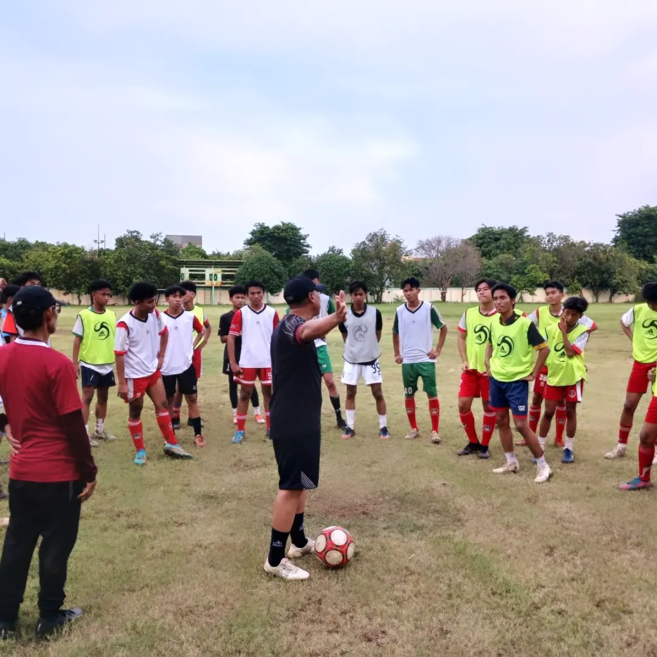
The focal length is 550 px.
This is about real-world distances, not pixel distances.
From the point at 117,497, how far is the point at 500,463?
14.8 feet

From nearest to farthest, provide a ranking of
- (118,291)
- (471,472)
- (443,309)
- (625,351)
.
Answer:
(471,472) → (625,351) → (443,309) → (118,291)

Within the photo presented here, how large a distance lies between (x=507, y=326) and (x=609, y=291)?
5886 cm

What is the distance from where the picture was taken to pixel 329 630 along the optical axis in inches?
135

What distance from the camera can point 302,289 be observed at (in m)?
4.08

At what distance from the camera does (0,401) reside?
5.68 meters

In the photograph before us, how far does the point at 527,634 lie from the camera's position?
3.35m

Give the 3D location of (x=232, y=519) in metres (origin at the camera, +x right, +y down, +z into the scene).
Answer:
(-0.90, 1.79, 5.14)

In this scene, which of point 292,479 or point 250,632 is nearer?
point 250,632

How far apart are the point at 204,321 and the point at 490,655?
23.9 ft

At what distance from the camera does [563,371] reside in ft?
23.1

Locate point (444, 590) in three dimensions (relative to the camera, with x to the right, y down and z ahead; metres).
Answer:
(0.81, 1.84, 3.85)

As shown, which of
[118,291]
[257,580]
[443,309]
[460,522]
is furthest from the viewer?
[118,291]

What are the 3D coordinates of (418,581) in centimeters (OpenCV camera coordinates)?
(65, 183, 397)

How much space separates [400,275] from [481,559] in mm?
55160

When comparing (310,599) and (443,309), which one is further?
(443,309)

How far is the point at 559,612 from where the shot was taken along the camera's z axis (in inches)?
141

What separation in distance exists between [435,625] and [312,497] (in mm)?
2434

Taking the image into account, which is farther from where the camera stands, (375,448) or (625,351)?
(625,351)

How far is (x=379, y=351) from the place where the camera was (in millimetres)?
8406

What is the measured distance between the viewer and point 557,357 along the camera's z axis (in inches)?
281

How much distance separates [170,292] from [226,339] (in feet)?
4.18

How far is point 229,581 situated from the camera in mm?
4004
